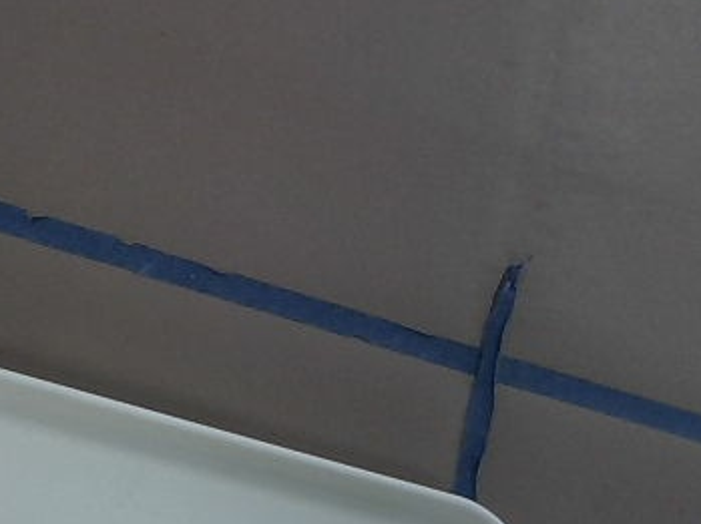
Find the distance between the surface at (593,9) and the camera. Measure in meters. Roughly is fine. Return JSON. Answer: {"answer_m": 0.39}
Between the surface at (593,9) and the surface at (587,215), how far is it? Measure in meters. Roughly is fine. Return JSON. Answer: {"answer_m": 0.09}
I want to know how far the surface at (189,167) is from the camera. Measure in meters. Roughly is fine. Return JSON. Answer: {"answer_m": 0.32}
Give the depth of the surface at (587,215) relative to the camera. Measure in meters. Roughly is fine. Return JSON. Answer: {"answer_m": 0.36}
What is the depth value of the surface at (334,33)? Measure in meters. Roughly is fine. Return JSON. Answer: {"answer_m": 0.35}
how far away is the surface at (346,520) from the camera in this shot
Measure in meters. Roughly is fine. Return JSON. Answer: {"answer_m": 0.30}
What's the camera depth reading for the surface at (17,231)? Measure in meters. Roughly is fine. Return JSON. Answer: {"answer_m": 0.30}
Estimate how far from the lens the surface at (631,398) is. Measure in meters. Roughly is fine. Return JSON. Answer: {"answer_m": 0.35}
